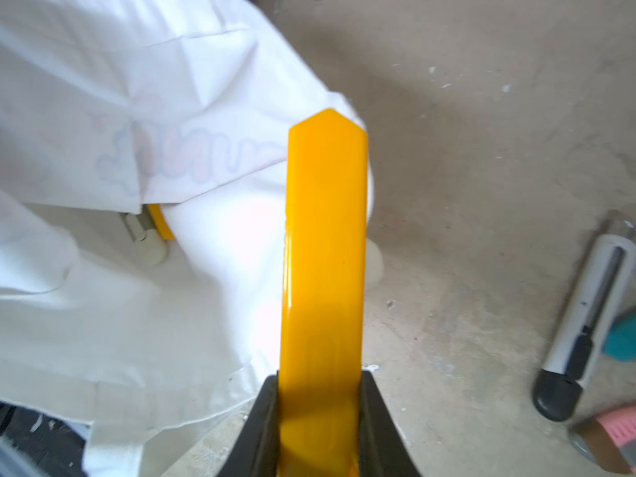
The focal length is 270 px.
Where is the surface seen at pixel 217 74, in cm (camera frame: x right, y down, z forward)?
(-5.9, -9.0, 15.5)

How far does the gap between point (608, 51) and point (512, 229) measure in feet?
0.597

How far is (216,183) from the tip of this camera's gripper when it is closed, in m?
0.169

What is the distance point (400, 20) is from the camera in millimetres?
289

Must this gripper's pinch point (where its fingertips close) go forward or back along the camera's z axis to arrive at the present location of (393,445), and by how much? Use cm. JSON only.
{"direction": "back", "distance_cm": 3.5}

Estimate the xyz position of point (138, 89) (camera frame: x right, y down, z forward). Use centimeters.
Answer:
(-10.1, -7.8, 14.7)

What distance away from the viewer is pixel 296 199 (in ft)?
0.259

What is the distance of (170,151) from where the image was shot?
18.8 cm

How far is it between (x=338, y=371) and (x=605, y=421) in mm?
273

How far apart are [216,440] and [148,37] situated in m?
0.304

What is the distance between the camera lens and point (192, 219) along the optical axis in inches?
8.76

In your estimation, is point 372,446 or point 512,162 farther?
point 512,162

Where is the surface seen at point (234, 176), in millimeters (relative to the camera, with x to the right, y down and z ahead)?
(-67, -46, 211)

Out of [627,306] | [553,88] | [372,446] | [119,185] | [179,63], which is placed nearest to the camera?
[372,446]

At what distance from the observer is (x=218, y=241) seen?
21.8 centimetres

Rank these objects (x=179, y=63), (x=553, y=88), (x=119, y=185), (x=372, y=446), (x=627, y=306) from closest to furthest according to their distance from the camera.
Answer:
(x=372, y=446), (x=179, y=63), (x=119, y=185), (x=627, y=306), (x=553, y=88)

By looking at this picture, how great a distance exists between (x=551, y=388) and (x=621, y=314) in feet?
0.280

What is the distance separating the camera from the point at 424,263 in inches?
9.93

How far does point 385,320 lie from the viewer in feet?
0.822

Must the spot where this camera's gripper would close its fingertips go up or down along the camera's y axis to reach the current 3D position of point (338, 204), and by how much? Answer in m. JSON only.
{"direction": "up", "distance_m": 0.060}

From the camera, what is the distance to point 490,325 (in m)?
0.239

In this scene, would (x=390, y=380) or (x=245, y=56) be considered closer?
(x=245, y=56)

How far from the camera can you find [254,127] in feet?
0.620

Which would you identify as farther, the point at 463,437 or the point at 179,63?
the point at 463,437

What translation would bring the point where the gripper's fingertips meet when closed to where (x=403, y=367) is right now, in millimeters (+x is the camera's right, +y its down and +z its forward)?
(78, 58, 148)

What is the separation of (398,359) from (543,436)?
0.124 metres

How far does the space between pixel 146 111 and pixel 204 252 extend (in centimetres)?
10.8
